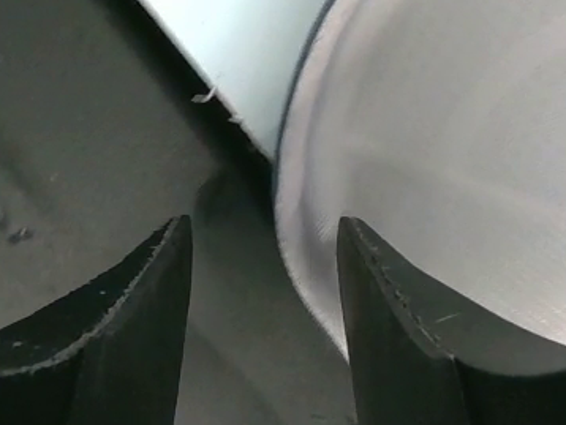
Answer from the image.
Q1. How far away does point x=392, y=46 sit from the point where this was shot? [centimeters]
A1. 14.0 centimeters

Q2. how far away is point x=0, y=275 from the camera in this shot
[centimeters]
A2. 17.2 centimeters

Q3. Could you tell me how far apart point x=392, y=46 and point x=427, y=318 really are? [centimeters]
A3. 7.5 centimeters

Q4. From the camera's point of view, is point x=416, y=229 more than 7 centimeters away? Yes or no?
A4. yes

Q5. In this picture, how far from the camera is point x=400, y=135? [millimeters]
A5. 148 millimeters

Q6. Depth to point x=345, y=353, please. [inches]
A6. 6.4 inches

